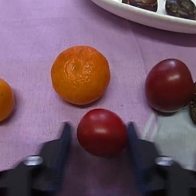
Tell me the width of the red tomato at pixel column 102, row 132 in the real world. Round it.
About 3 centimetres.
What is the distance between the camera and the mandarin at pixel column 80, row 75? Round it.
About 12 centimetres.
